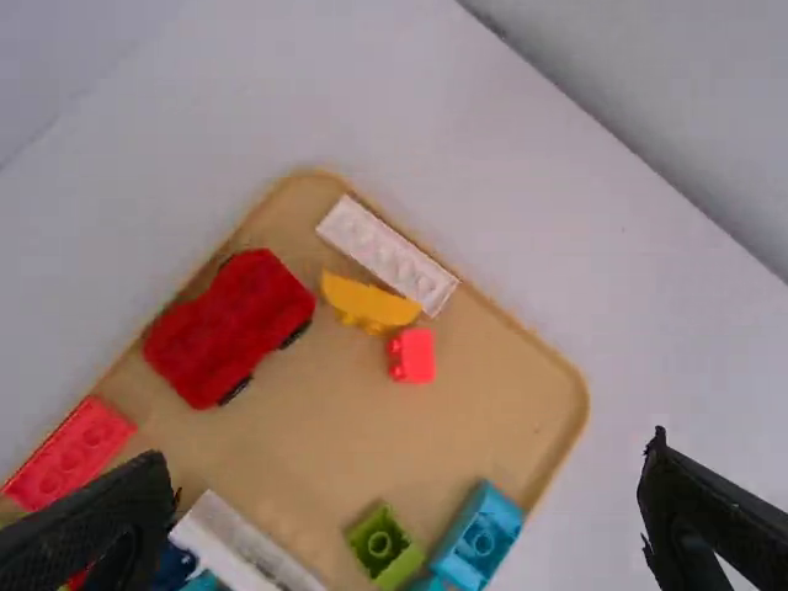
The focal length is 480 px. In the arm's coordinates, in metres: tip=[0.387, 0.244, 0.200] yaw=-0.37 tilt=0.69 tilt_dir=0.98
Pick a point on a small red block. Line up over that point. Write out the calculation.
Small red block: pixel (72, 456)
Spot straight below the gripper: (345, 426)
Gap right in the picture ≈ -0.157 m
Gap up in the picture ≈ -0.014 m
Picture right, in the arm's axes = (cos(yaw), sin(yaw)) = (cos(-0.37), sin(-0.37)) = (0.932, -0.362)
Picture up, in the arm's axes = (-sin(yaw), cos(yaw)) = (0.362, 0.932)
Move = gap right · picture right + gap up · picture up = -0.157 · (0.932, -0.362) + (-0.014) · (0.362, 0.932) = (-0.151, 0.044) m
Target = tip + move = (0.387, 0.244) + (-0.151, 0.044) = (0.236, 0.288) m
Length of the move = √((-0.151)² + 0.044²) = 0.157 m
Already lined up (within 0.02 m)? 0.157 ≥ 0.02, so no
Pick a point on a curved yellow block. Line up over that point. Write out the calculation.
Curved yellow block: pixel (362, 304)
Spot straight below the gripper: (345, 426)
Gap right in the picture ≈ 0.008 m
Gap up in the picture ≈ 0.074 m
Picture right, in the arm's axes = (cos(yaw), sin(yaw)) = (cos(-0.37), sin(-0.37)) = (0.932, -0.362)
Picture up, in the arm's axes = (-sin(yaw), cos(yaw)) = (0.362, 0.932)
Move = gap right · picture right + gap up · picture up = 0.008 · (0.932, -0.362) + 0.074 · (0.362, 0.932) = (0.034, 0.066) m
Target = tip + move = (0.387, 0.244) + (0.034, 0.066) = (0.421, 0.310) m
Length of the move = √(0.034² + 0.066²) = 0.074 m
Already lined up (within 0.02 m)? 0.074 ≥ 0.02, so no
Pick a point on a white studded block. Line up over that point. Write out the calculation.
White studded block: pixel (351, 228)
Spot straight below the gripper: (345, 426)
Gap right in the picture ≈ 0.001 m
Gap up in the picture ≈ 0.129 m
Picture right, in the arm's axes = (cos(yaw), sin(yaw)) = (cos(-0.37), sin(-0.37)) = (0.932, -0.362)
Picture up, in the arm's axes = (-sin(yaw), cos(yaw)) = (0.362, 0.932)
Move = gap right · picture right + gap up · picture up = 0.001 · (0.932, -0.362) + 0.129 · (0.362, 0.932) = (0.048, 0.120) m
Target = tip + move = (0.387, 0.244) + (0.048, 0.120) = (0.435, 0.364) m
Length of the move = √(0.048² + 0.120²) = 0.129 m
Already lined up (within 0.02 m)? 0.129 ≥ 0.02, so no
